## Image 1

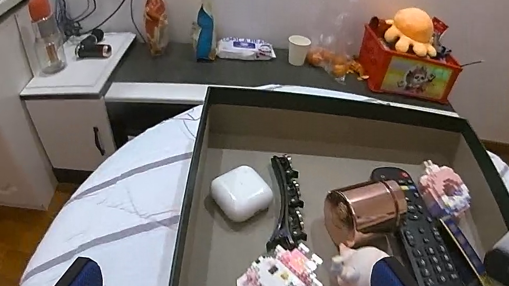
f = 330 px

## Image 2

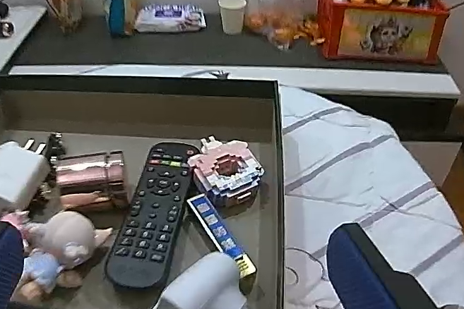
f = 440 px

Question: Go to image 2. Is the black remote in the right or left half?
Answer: Left

